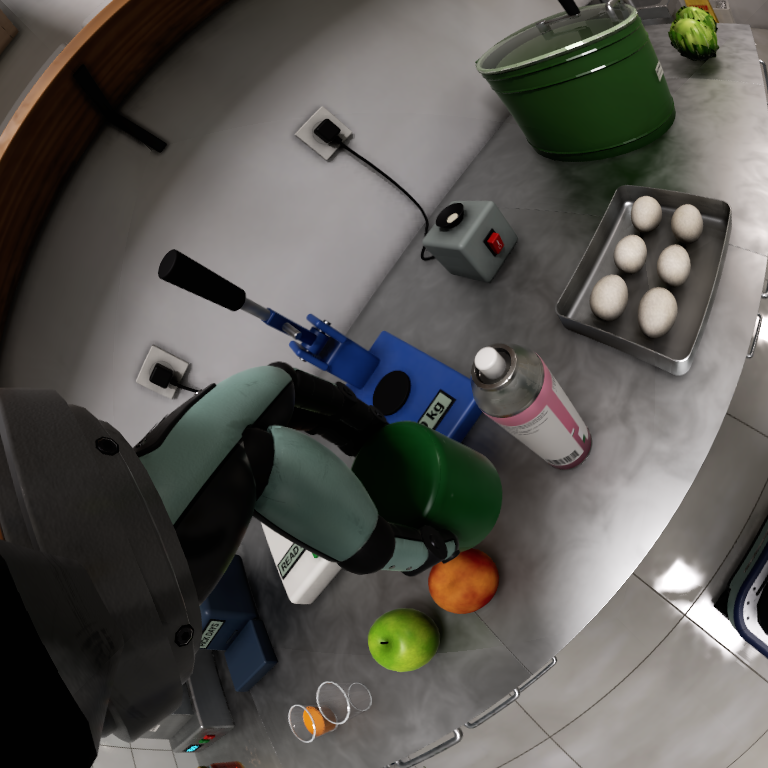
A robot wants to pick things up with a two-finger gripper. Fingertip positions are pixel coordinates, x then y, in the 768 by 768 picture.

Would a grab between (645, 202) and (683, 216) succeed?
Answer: No

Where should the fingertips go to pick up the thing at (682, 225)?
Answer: [[665, 232], [711, 232]]

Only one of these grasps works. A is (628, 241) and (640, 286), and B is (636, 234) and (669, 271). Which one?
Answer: A

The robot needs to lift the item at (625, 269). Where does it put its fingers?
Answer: [[612, 270], [652, 253]]

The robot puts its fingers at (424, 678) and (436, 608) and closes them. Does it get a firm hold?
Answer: No

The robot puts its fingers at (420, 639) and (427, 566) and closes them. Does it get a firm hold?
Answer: No

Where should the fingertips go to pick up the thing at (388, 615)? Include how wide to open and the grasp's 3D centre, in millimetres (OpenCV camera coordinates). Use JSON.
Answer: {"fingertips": [[399, 602], [415, 677]], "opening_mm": 90, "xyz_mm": [25, 273, 298]}

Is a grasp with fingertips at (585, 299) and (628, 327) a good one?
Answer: Yes

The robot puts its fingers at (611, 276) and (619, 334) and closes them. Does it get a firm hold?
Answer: Yes

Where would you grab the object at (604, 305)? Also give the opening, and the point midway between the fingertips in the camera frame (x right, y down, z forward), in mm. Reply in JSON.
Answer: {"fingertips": [[587, 325], [632, 283]], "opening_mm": 79, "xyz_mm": [257, -90, 326]}

